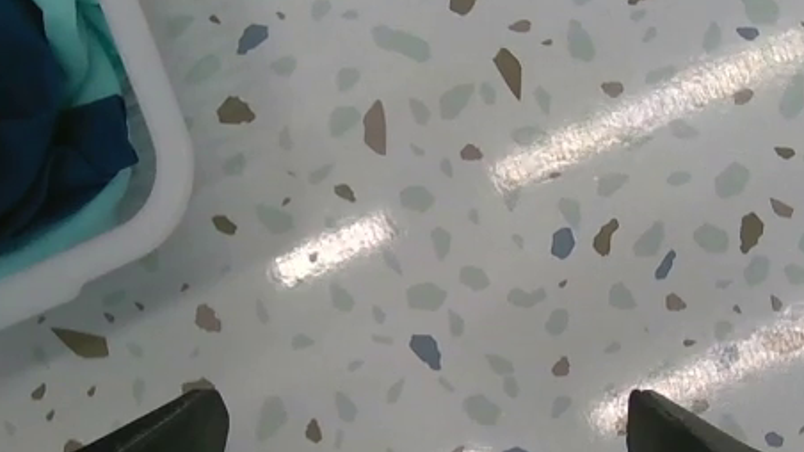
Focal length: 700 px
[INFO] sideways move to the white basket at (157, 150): 10.3 centimetres to the left
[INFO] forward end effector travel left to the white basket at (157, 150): 12.7 centimetres
